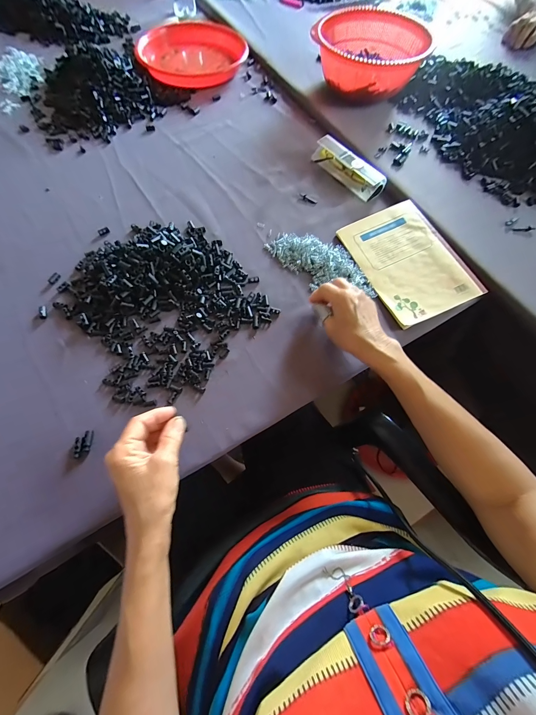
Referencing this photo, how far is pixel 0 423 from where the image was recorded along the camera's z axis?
15.35 inches

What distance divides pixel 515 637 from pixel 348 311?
0.298m

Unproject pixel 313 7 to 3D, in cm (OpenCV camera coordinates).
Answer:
(13.4, -102.8, 86.3)

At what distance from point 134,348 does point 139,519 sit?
0.761 ft

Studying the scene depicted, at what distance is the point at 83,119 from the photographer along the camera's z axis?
0.617m

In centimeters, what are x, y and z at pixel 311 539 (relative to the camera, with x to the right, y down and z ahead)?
(4.7, 19.6, 31.6)

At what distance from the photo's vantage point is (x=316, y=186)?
56.8 centimetres

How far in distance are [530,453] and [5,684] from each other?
1135 mm

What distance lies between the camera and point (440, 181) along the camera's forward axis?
0.564 metres

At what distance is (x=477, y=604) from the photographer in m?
0.215

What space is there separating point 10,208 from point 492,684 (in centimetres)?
83.8

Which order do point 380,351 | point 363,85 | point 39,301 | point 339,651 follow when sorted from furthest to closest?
1. point 363,85
2. point 39,301
3. point 380,351
4. point 339,651

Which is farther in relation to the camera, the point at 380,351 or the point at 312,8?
the point at 312,8

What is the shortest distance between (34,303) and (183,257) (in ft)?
0.787

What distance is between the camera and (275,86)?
704 millimetres

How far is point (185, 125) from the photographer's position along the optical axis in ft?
2.110

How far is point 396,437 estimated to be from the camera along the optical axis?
0.407 meters

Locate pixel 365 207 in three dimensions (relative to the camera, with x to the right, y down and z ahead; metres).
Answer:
(0.182, -0.279, 0.547)

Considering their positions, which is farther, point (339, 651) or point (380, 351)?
point (380, 351)

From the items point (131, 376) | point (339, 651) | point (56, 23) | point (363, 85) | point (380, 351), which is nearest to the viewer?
point (339, 651)

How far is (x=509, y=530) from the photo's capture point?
0.962ft

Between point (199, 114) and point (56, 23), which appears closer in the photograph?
point (199, 114)

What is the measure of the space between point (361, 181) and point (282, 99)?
1.096 feet
